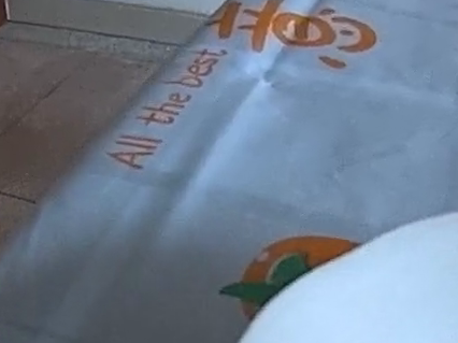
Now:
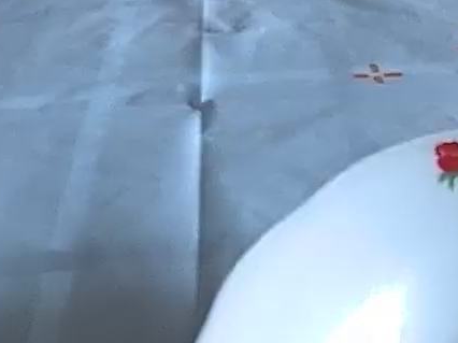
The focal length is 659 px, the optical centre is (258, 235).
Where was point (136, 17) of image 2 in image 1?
out of view
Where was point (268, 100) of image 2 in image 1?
out of view
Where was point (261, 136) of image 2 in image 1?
out of view
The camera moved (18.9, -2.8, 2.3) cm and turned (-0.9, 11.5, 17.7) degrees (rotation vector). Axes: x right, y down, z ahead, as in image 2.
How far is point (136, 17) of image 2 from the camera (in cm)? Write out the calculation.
In image 1: out of view, so can't triangulate
Estimated depth ≈ 34.2 cm
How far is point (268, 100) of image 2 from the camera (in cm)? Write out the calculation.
In image 1: out of view, so can't triangulate
Estimated depth ≈ 26.9 cm
